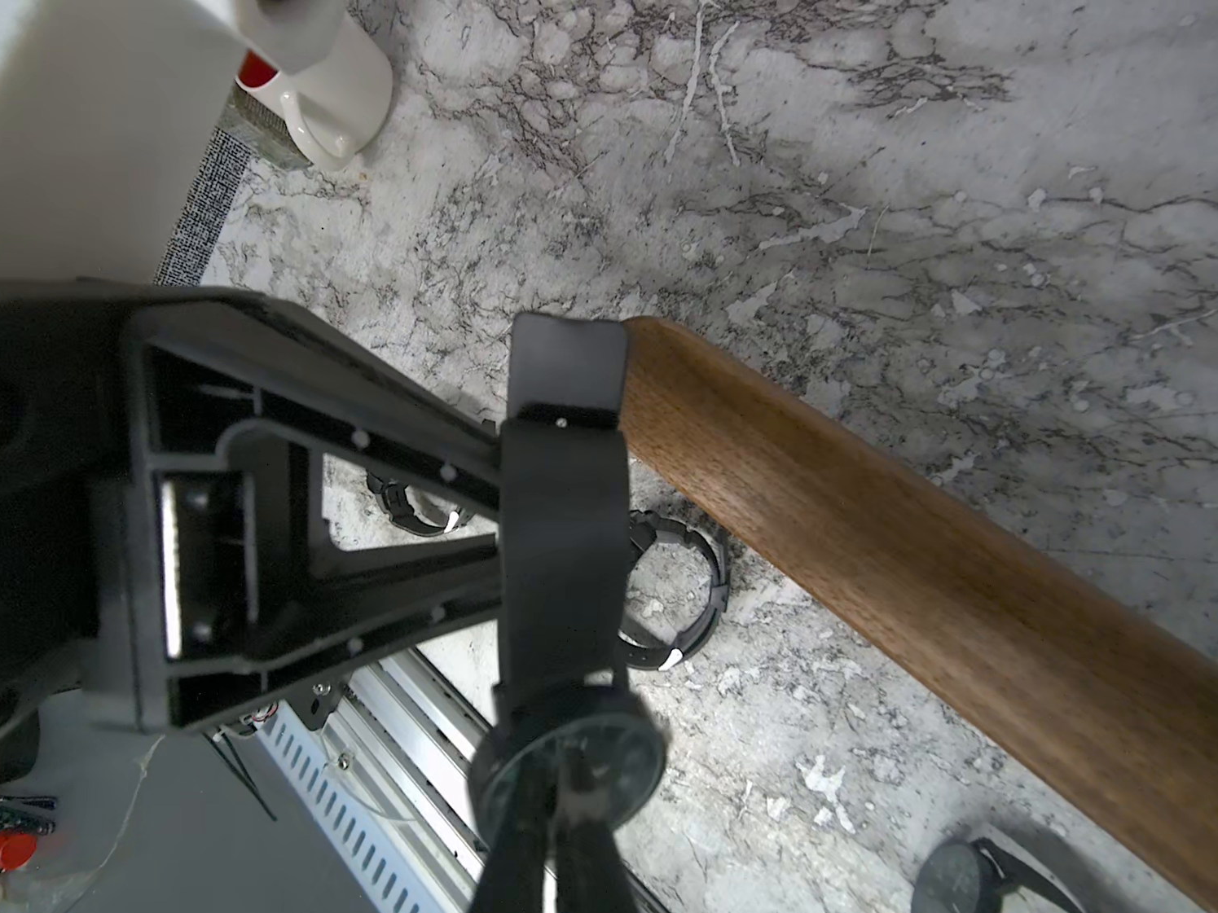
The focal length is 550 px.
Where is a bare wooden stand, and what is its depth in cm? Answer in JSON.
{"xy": [1193, 727], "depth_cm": 14.0}
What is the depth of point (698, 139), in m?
0.312
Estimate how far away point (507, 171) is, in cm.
37.5
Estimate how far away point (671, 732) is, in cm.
28.0
